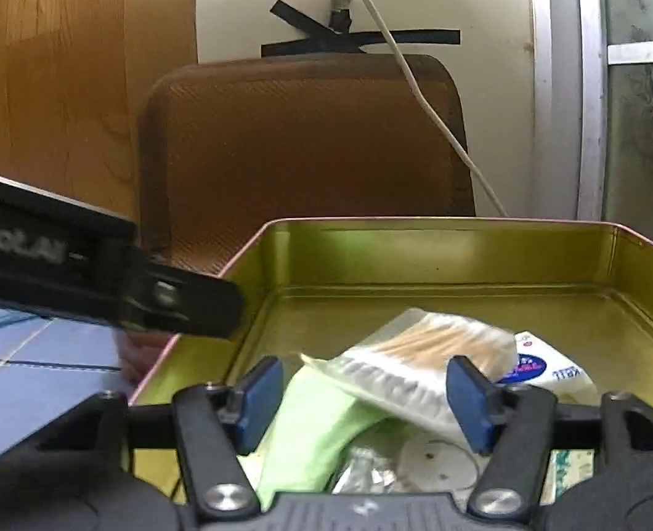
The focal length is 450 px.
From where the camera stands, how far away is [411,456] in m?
0.171

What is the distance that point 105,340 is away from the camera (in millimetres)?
347

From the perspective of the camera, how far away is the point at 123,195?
0.508 m

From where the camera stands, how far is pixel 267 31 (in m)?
0.465

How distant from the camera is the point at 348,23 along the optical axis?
46.5 centimetres

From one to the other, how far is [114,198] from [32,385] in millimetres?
290

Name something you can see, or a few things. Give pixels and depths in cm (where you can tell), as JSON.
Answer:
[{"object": "green cloth", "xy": [313, 433], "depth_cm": 19.0}, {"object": "swab bag", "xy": [423, 361], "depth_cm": 18.9}, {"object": "small white packet", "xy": [544, 366]}]

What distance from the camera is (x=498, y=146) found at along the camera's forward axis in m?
0.528

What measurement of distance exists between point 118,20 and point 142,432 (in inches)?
20.28

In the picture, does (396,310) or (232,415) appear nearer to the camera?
(232,415)

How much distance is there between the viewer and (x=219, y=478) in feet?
0.209

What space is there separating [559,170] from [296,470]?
1.613ft

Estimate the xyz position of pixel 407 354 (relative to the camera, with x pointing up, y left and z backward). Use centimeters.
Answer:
(-3.9, -3.5, -19.5)

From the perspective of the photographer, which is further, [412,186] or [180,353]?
[412,186]

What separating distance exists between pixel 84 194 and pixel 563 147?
0.589 metres

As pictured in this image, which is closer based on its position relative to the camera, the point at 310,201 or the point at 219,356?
the point at 219,356

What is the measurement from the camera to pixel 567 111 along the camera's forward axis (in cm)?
47.7

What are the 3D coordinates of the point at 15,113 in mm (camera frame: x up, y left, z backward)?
(187, 396, -460)
